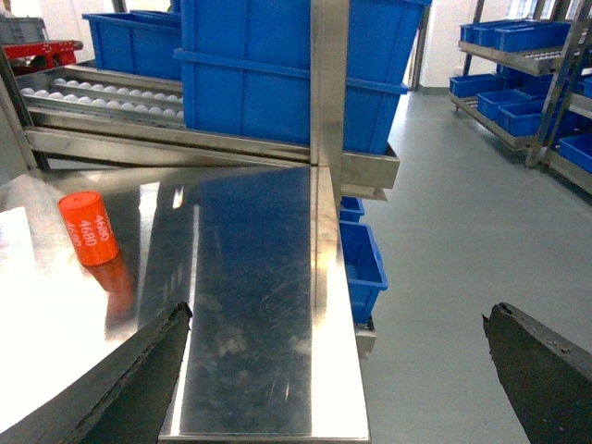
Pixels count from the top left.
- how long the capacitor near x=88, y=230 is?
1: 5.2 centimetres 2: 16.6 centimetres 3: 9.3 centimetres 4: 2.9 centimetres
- 3: 9.3 centimetres
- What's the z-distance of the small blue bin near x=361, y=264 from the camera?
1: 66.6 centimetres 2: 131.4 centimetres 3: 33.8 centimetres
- 2: 131.4 centimetres
